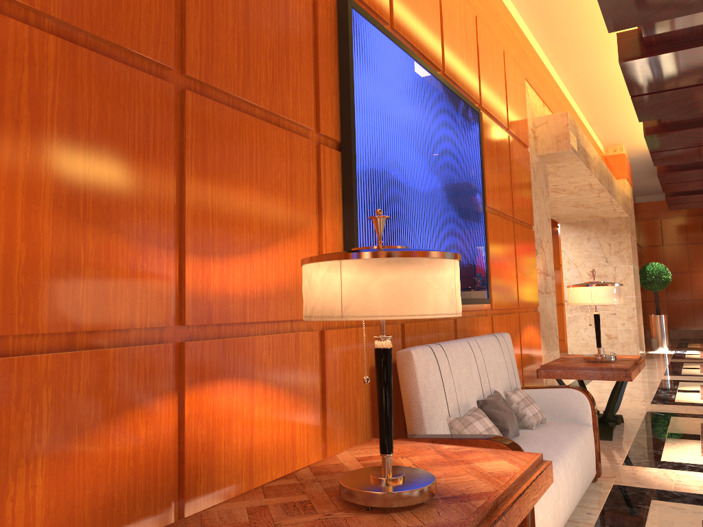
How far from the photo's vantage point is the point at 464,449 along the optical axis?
7.31 ft

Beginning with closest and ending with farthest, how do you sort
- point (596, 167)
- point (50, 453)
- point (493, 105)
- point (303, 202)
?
point (50, 453)
point (303, 202)
point (493, 105)
point (596, 167)

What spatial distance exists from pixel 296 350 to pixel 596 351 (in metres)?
10.9

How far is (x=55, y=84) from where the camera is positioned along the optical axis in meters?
1.54

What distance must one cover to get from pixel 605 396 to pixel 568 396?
3844 millimetres

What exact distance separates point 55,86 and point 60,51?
0.10 metres

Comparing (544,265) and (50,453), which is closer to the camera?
(50,453)

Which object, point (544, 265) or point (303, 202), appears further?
point (544, 265)

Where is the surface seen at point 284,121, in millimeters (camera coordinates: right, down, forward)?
(-270, -476, 2450)

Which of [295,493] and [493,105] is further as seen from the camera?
[493,105]

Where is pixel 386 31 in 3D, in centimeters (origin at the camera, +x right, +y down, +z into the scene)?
(19, -109, 319)

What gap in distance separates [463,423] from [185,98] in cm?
189

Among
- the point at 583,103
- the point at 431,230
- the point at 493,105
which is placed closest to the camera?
the point at 431,230

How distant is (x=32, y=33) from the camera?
1.50 m

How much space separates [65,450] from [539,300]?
542 centimetres

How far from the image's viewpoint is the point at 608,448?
4.68 meters

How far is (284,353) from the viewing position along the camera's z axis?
90.2 inches

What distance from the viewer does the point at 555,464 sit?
9.52 ft

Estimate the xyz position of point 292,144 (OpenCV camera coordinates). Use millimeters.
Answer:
(-236, -382, 2449)

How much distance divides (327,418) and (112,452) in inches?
41.9

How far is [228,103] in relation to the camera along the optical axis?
2.16 m

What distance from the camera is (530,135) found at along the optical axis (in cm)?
644

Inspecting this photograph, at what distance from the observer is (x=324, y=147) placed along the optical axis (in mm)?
2661
